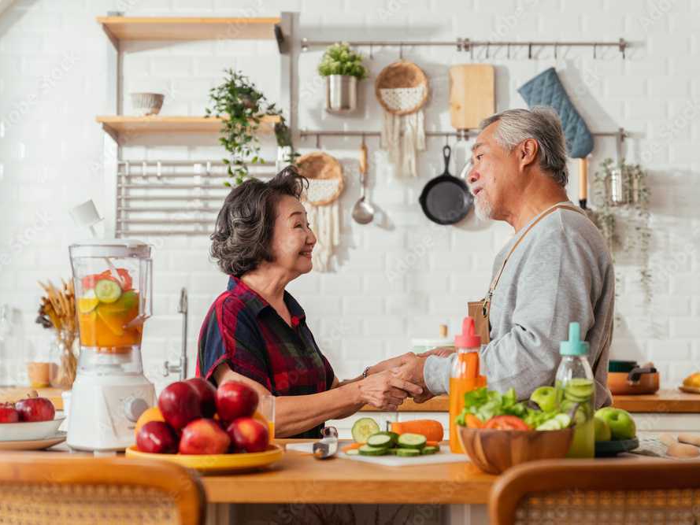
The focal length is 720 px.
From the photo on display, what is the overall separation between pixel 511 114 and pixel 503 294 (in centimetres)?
56

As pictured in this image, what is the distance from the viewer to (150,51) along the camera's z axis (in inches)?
151

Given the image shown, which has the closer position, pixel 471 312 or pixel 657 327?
pixel 471 312

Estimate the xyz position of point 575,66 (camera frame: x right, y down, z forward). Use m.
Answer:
(1.21, -1.05, 3.87)

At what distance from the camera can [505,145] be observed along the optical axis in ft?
6.57

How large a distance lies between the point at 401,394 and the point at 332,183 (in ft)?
6.56

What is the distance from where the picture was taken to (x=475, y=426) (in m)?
1.24

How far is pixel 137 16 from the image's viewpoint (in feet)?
12.5

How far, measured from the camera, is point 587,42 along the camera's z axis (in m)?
3.86

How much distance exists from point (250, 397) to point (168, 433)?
15cm

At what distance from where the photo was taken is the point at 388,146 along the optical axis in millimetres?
3794

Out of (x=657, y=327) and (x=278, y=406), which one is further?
(x=657, y=327)

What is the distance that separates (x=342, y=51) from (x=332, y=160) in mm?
556

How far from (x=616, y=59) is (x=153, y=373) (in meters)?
2.96

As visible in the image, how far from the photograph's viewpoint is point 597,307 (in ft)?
5.77

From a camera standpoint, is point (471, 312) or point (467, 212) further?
point (467, 212)

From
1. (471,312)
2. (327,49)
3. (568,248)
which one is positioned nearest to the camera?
(568,248)

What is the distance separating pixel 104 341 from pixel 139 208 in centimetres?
240

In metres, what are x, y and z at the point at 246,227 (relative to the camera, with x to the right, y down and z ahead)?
(-0.31, -0.11, 2.16)

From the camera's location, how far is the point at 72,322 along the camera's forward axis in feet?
11.2

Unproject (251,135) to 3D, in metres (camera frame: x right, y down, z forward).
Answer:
(-0.51, -0.66, 3.71)

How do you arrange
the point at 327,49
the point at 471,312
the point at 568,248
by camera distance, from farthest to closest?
the point at 327,49 → the point at 471,312 → the point at 568,248

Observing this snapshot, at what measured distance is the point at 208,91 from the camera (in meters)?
3.83
